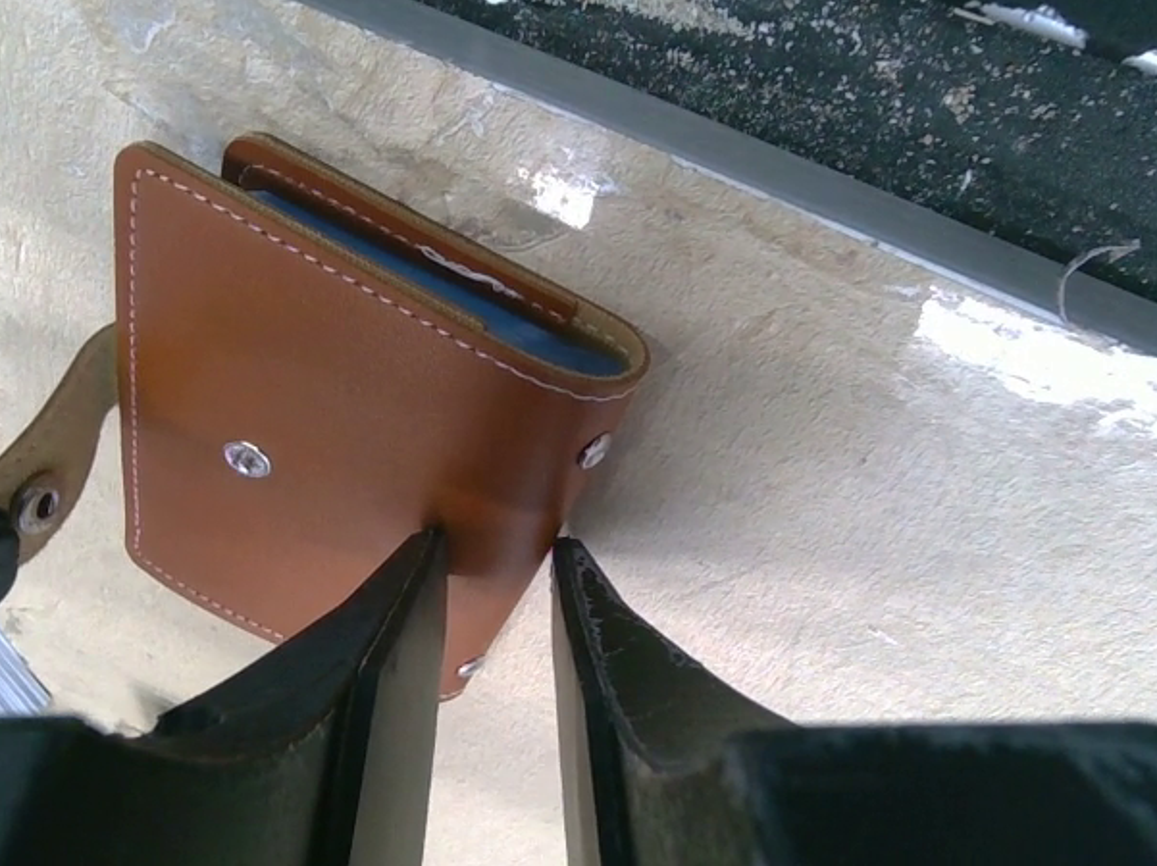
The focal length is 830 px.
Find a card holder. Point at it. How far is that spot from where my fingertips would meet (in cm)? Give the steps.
Where the fingertips would meet: at (497, 551), depth ≈ 14.8 cm
Card holder: at (374, 387), depth ≈ 12.7 cm
Forward = object depth - fingertip depth = 12.7 - 14.8 = -2.1 cm
Right of the fingertips ≈ -1.8 cm
Down from the fingertips ≈ -2.8 cm
Straight-line distance = √(forward² + right² + down²) = √((-2.1)² + (-1.8)² + (-2.8)²) = 3.9 cm
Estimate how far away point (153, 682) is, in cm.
25.9
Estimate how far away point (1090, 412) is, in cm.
10.6
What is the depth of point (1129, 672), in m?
0.128
